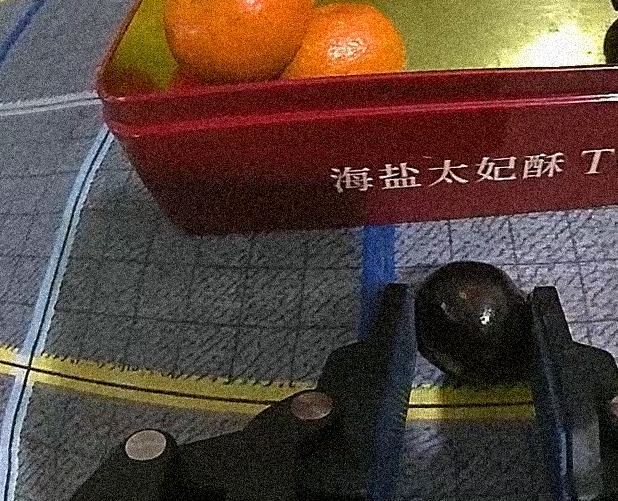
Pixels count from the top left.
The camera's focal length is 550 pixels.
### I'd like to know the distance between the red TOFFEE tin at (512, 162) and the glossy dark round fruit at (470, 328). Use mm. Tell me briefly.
Roughly 43 millimeters.

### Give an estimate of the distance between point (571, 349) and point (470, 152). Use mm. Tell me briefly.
Straight line: 53 millimeters.

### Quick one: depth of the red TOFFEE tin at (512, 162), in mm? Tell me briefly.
Its depth is about 121 millimeters.

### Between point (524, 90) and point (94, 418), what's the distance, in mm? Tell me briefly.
My estimate is 134 millimeters.

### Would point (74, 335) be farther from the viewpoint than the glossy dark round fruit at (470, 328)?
Yes

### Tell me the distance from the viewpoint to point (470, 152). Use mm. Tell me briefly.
Around 120 millimeters.

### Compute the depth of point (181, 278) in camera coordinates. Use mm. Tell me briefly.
Maybe 154 millimeters.

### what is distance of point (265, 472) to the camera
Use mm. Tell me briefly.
Approximately 71 millimeters.

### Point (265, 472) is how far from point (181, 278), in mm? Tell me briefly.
They're about 90 millimeters apart.

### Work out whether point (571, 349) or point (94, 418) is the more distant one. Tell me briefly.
Point (94, 418).

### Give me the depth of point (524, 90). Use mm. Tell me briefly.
103 millimeters or so.

